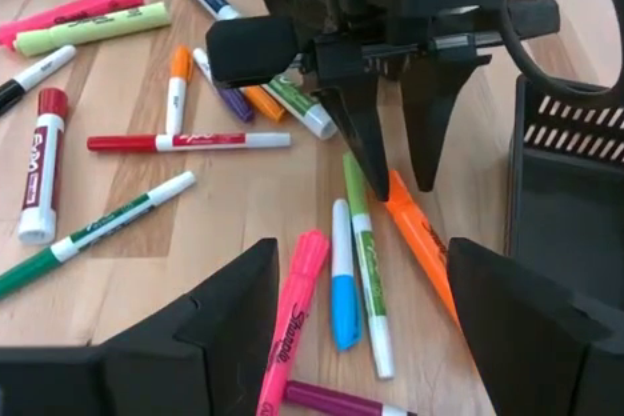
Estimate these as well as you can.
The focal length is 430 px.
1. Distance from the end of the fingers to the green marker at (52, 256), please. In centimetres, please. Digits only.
21.4
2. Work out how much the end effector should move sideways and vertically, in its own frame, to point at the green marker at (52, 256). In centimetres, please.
16.4 left; 7.1 down
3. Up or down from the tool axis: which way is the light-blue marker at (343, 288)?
down
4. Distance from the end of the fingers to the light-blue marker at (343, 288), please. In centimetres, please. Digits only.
12.7
